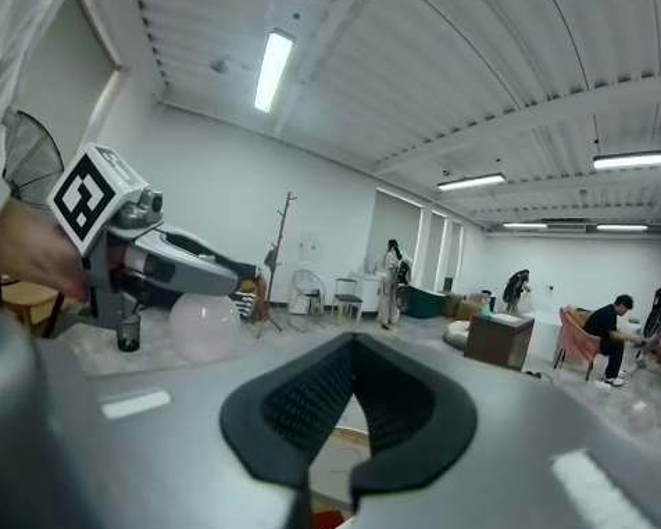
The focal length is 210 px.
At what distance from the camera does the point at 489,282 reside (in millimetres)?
5251

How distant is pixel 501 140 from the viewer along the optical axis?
1.83 metres

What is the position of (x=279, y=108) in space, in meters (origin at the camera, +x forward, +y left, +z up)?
(2.454, 0.771, 2.139)

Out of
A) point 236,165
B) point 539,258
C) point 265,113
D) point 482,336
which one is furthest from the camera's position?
point 539,258

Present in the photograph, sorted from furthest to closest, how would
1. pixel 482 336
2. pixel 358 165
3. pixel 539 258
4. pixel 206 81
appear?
1. pixel 539 258
2. pixel 358 165
3. pixel 206 81
4. pixel 482 336

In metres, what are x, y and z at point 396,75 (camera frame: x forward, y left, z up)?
(1.446, -0.587, 1.774)

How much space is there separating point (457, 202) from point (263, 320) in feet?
16.40

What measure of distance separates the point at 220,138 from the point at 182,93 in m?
0.93

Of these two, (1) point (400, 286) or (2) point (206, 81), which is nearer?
(2) point (206, 81)

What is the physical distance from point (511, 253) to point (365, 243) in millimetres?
4458

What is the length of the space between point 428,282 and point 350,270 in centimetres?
246.1

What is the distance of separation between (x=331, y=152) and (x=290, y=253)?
1.87 meters

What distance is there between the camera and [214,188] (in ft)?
9.60

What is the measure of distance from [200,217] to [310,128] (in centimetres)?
216.2

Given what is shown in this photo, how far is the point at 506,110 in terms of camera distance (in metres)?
1.34

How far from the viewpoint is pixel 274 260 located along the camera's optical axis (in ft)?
8.09

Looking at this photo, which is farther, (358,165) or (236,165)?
(358,165)

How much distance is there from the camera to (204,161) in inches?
109.90

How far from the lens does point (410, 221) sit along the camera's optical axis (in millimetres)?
4459

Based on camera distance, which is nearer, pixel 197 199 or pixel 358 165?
pixel 197 199

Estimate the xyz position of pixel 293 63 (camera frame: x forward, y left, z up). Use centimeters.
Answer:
(154.3, 43.5, 198.0)

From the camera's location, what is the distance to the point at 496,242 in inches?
201.68

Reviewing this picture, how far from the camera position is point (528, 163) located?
2.03 metres
